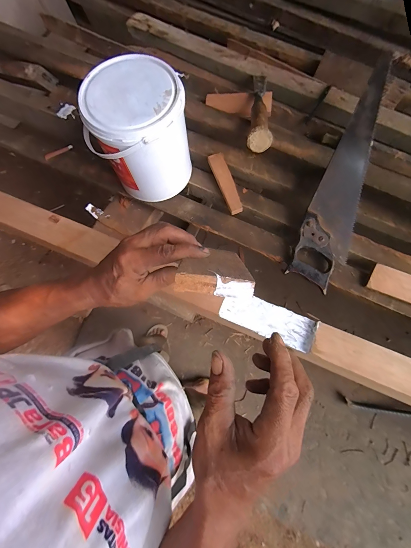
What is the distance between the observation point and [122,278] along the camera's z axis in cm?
29.5

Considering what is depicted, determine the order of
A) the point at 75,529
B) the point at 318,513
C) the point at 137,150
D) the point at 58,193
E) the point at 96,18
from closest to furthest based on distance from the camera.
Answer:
the point at 75,529 → the point at 137,150 → the point at 96,18 → the point at 318,513 → the point at 58,193

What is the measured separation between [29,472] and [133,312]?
1135 millimetres

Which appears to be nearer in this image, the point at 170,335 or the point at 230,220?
the point at 230,220

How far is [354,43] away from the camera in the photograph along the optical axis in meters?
0.607

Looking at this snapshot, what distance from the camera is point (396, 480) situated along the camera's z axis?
109.9 centimetres

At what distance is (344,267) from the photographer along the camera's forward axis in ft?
1.763

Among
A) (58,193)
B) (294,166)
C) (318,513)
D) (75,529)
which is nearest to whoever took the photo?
(75,529)

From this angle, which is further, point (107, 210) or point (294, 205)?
point (107, 210)

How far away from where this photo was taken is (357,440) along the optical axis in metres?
1.139

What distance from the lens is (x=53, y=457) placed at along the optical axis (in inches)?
7.56

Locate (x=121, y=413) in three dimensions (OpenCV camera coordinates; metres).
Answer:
(-0.106, 0.175, 0.320)

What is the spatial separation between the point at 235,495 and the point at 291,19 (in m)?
0.942

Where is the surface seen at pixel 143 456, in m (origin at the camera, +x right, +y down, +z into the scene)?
(-0.071, 0.209, 0.293)

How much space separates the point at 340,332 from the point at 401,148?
0.468 m

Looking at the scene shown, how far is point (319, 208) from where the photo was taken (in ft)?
1.720

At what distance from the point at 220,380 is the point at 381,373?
0.321 meters

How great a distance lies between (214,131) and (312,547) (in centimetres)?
159.4

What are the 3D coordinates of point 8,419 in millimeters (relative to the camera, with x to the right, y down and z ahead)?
(-151, 111, 195)

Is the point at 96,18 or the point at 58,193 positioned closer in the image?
the point at 96,18

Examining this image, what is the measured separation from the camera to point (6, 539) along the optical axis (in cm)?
14.4

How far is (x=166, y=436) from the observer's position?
15.22 inches

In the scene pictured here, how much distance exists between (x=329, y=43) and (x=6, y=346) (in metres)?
0.924
